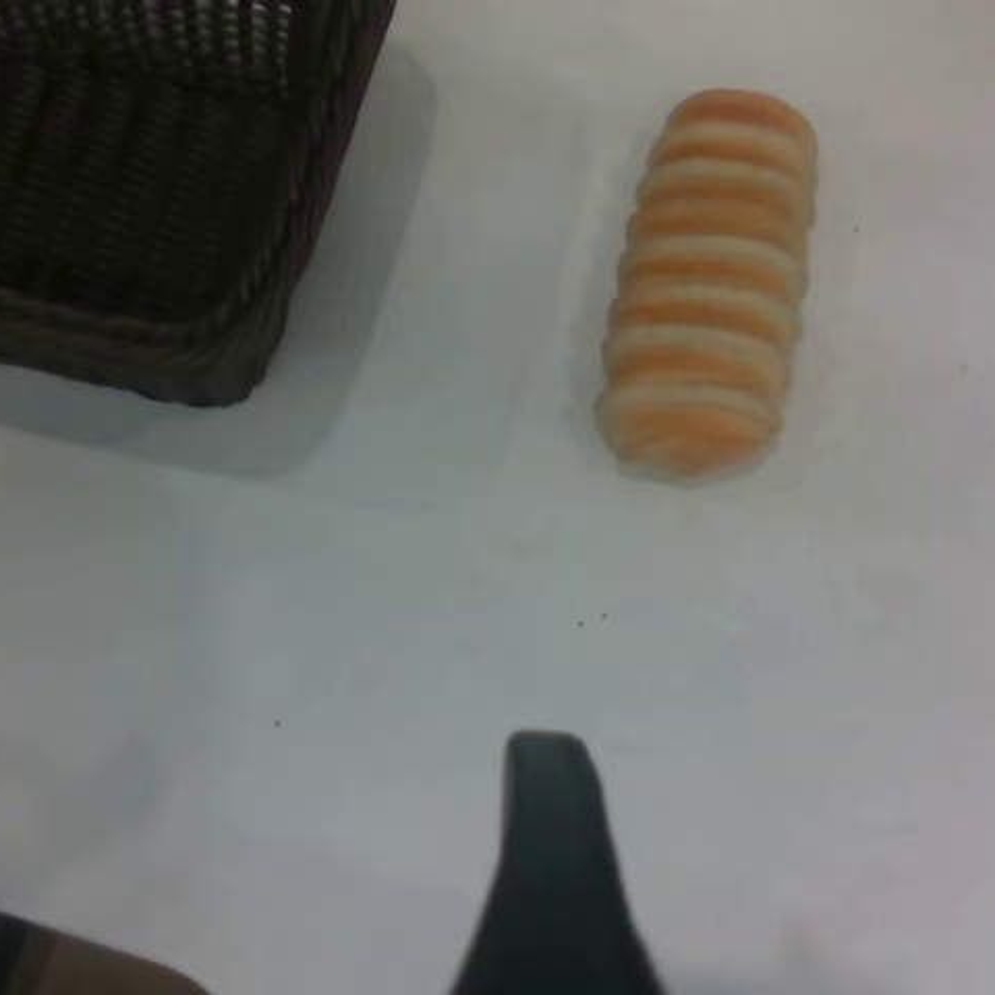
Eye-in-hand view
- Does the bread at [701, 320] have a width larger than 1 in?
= yep
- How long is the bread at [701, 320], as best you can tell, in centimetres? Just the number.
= 13.9
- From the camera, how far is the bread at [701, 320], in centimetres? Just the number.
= 42.4
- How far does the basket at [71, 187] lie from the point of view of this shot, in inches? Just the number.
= 19.9
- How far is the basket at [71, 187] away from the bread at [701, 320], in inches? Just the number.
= 9.9
